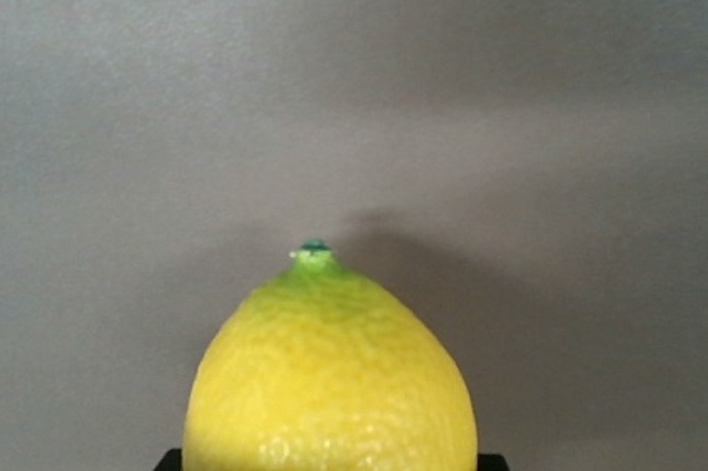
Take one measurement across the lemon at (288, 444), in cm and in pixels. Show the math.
Physical size ≈ 6.0 cm
Edges: (184, 444), (476, 444)
Size in pixels = 476 − 184 = 292 px
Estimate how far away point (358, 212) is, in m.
0.170
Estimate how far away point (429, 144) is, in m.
0.164
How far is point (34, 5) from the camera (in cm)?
15.9
